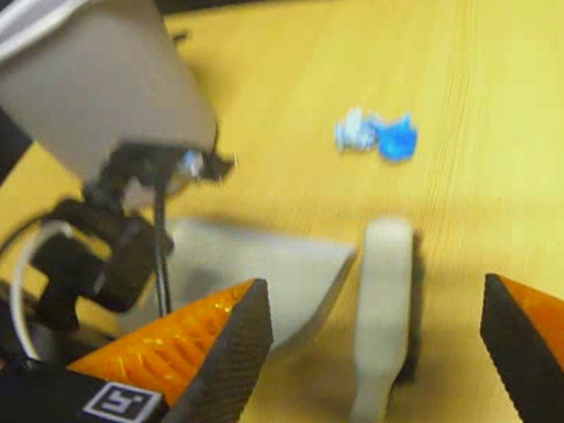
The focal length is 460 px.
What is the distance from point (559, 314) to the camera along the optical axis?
113 millimetres

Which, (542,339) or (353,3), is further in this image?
(353,3)

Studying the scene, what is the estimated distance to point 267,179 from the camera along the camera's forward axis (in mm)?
458

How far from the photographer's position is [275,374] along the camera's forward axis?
0.338 m

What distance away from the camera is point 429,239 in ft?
1.170

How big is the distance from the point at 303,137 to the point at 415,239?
0.186 meters

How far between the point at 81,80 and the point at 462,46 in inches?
16.88

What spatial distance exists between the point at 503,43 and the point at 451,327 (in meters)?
0.378

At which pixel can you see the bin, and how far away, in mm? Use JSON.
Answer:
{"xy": [91, 55], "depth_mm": 341}

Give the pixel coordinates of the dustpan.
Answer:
[251, 271]

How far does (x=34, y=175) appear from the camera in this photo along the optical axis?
0.646m

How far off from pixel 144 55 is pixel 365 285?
0.296 meters

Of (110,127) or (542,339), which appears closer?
(542,339)

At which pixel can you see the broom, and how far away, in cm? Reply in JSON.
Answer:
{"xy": [377, 334], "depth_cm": 29.6}

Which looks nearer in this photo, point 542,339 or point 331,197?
point 542,339

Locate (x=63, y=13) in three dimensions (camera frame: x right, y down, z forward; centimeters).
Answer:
(-18.1, -16.0, 29.1)

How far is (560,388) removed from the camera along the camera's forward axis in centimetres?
8.3

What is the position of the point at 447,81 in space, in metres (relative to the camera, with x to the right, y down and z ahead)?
(0.182, -0.159, 0.448)

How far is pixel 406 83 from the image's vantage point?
0.470 meters

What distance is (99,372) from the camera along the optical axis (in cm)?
10.4
